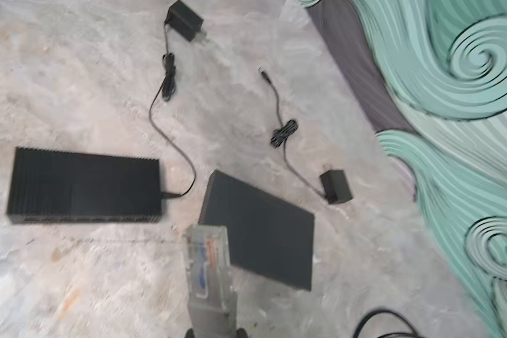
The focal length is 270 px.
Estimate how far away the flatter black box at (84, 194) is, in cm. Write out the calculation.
Actual size ≈ 6.8 cm
Edge pixels: (84, 153), (84, 221)
Size in the image = 221 - 153 = 68 px
Depth = focal length · actual size / size in the image = 270 · 6.8 / 68 = 27.0 cm
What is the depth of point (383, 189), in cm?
51.5
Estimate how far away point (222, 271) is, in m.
0.073
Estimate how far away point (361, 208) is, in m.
0.471
